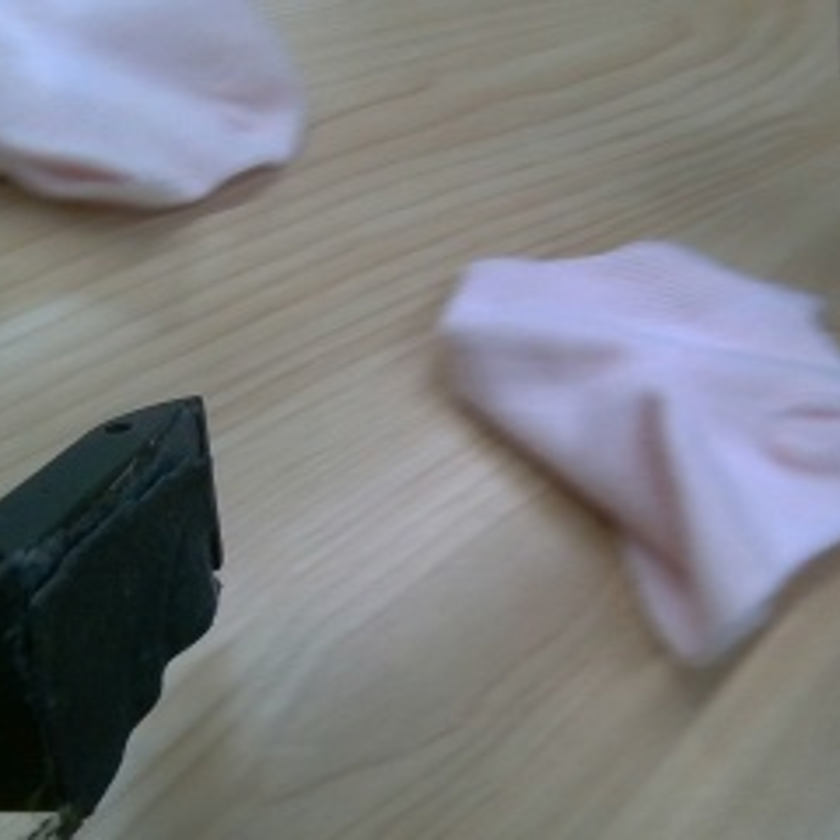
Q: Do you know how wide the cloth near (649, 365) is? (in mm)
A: ~86 mm
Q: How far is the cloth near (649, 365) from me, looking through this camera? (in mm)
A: ~160 mm
